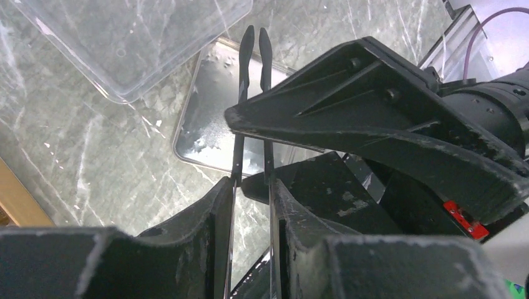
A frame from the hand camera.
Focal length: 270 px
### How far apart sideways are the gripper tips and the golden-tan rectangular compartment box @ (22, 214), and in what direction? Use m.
left: 0.247

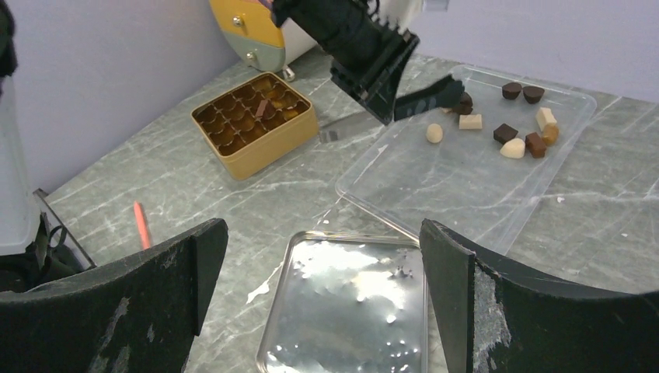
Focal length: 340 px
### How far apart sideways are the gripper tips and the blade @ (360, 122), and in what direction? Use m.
right: 0.038

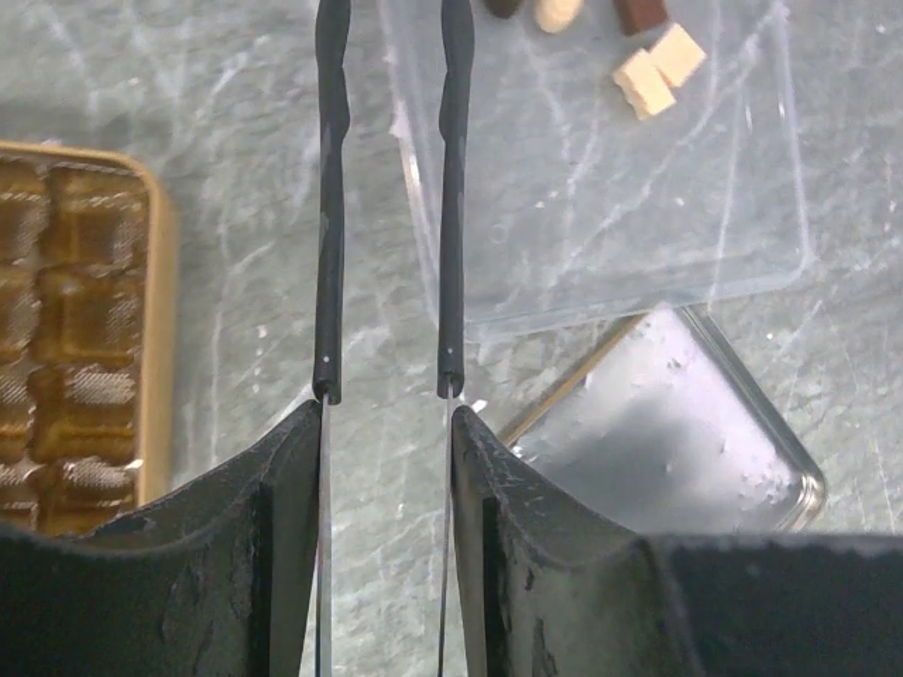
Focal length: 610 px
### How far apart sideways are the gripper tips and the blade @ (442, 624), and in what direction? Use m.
right: 0.023

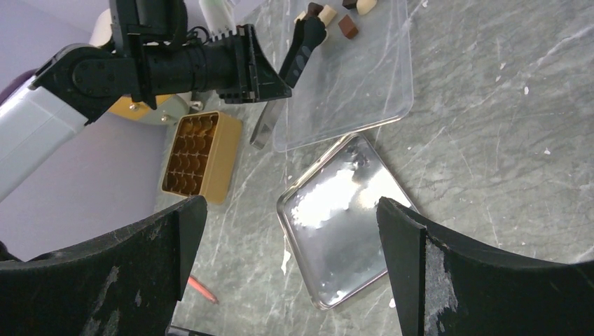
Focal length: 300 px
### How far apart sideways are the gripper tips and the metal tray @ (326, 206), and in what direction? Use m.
right: 0.040

